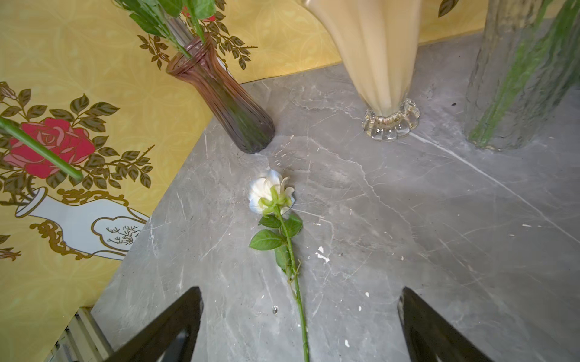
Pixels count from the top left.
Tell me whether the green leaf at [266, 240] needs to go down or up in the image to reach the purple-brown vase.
up
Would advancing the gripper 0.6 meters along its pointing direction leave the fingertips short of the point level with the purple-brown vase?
No.
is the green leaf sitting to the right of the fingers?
No.
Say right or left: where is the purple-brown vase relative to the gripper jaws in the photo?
left
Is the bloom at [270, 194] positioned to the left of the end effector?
Yes.
